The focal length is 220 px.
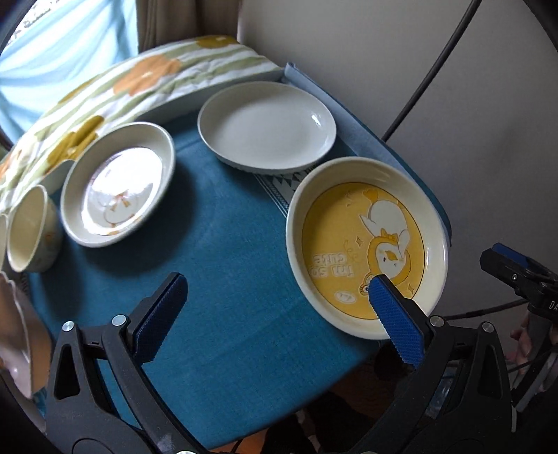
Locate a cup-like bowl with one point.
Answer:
[31, 231]

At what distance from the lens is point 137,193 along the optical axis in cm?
20.0

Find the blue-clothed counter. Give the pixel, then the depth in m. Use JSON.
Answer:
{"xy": [223, 279], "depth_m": 0.187}

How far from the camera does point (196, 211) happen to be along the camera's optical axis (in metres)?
0.211

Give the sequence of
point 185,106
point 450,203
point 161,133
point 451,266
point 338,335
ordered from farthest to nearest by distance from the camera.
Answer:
point 451,266 → point 450,203 → point 185,106 → point 161,133 → point 338,335

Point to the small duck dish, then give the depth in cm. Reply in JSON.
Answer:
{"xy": [118, 183], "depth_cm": 20.1}

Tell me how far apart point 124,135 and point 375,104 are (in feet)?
2.229

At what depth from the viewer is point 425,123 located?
1.535 ft

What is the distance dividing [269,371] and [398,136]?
2.254ft

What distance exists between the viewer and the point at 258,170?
231 mm

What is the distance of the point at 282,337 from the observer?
0.561 feet

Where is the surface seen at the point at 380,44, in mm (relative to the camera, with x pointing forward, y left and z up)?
(426, -299, 507)

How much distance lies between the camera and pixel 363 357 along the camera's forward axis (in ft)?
0.553

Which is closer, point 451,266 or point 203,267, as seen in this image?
point 203,267

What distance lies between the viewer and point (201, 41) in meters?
0.690

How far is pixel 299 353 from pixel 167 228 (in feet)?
0.581

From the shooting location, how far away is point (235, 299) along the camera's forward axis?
0.181 metres

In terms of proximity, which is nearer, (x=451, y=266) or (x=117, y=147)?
(x=117, y=147)

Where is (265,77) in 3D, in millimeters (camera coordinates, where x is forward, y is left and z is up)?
(284, 22, 215)

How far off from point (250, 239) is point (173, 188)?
10.5cm

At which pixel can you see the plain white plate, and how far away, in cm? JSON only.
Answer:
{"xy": [266, 126], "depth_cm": 27.4}
